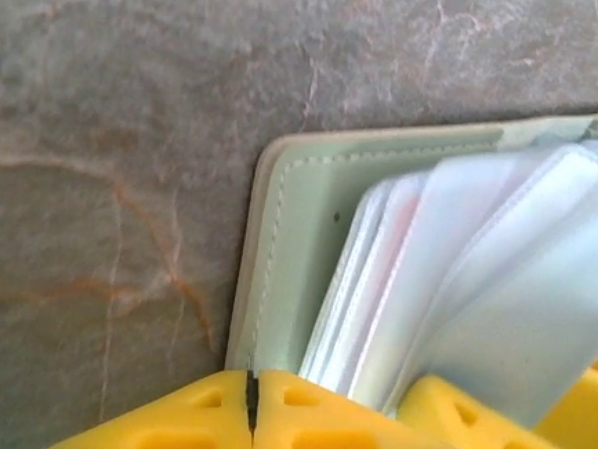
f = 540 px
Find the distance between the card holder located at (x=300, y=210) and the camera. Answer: 8.8 cm
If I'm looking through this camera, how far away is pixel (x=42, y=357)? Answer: 7.0 cm
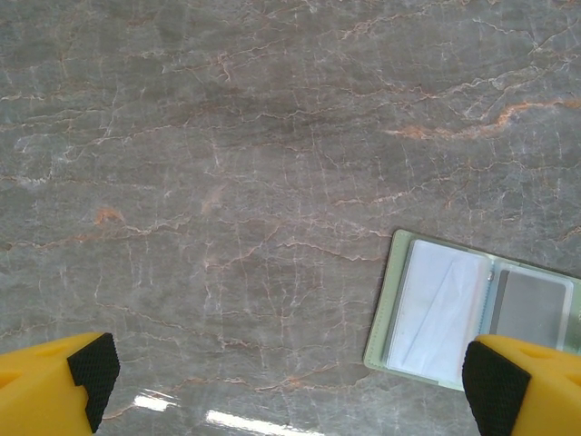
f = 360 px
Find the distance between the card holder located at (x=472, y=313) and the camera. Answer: 26.2 cm
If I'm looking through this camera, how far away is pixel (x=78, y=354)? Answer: 7.8 cm
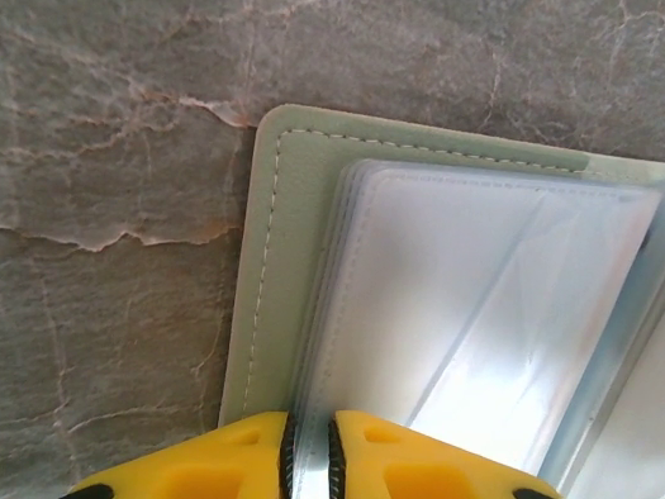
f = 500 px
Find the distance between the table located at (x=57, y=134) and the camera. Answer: 6.5 cm
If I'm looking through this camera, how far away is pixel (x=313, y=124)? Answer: 7.8 cm
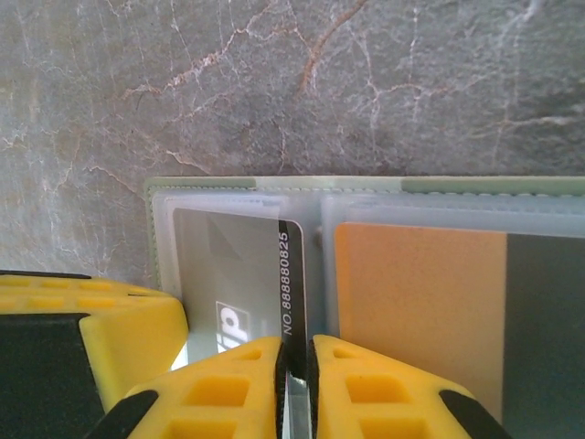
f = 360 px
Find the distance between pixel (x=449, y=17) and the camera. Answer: 6.8 cm
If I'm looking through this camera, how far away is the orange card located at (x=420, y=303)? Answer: 7.4 cm
